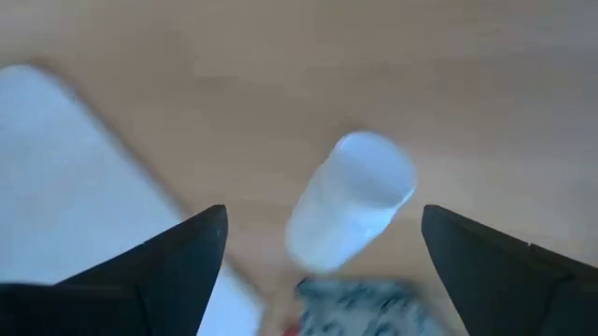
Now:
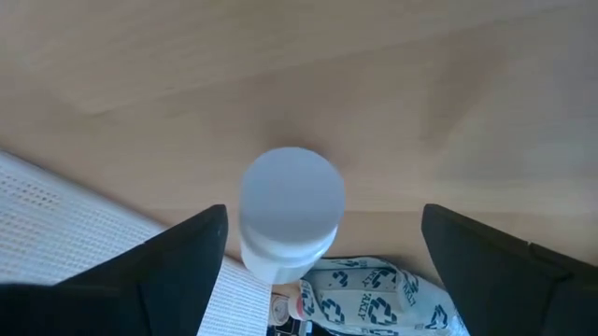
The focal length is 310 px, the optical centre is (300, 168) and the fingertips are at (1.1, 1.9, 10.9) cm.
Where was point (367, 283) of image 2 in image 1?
[376, 308]
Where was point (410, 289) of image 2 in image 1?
[419, 318]
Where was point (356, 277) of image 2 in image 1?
[364, 302]
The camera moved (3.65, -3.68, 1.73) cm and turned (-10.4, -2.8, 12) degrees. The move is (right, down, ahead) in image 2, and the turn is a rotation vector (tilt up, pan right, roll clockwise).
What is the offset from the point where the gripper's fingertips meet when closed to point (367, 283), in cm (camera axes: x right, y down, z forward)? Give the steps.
In image 1: (376, 308)
Lens distortion: small
With the camera's turn undone = (376, 308) rotated by (10.4, 2.8, -12) degrees = (408, 228)
Disparity in y = 228 - 283 = -55 px
Pixels from centre = 228 - 168 = 60 px
Depth = (focal length · move down - pixels from centre · move ahead) / disparity = (310 · (-3.68) - 60 · 1.73) / (-55) = (-1140.8 - 103.8) / (-55) = -1244.6 / (-55) = 22.6 cm
Right of the camera = (x - centre x) · depth / focal length = (367 - 300) · 22.6 / 310 = 4.9 cm
Down from the camera = (y - centre y) · depth / focal length = (283 - 168) · 22.6 / 310 = 8.4 cm
Offset = (right, down, depth) - fingertips = (4.9, 8.4, 22.6) - (1.1, 1.9, 10.9) = (3.8, 6.5, 11.7) cm
Between the fingers? no
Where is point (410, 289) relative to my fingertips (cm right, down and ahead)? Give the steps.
In image 1: (419, 318)
Lens distortion: small
With the camera's turn undone = (419, 318) rotated by (10.4, 2.8, -12) degrees = (451, 229)
Disparity in y = 229 - 289 = -60 px
Pixels from centre = 229 - 168 = 61 px
Depth = (focal length · move down - pixels from centre · move ahead) / disparity = (310 · (-3.68) - 61 · 1.73) / (-60) = (-1140.8 - 105.53) / (-60) = -1246.33 / (-60) = 20.8 cm
Right of the camera = (x - centre x) · depth / focal length = (410 - 300) · 20.8 / 310 = 7.4 cm
Down from the camera = (y - centre y) · depth / focal length = (289 - 168) · 20.8 / 310 = 8.1 cm
Offset = (right, down, depth) - fingertips = (7.4, 8.1, 20.8) - (1.1, 1.9, 10.9) = (6.3, 6.2, 9.9) cm
Between the fingers? no
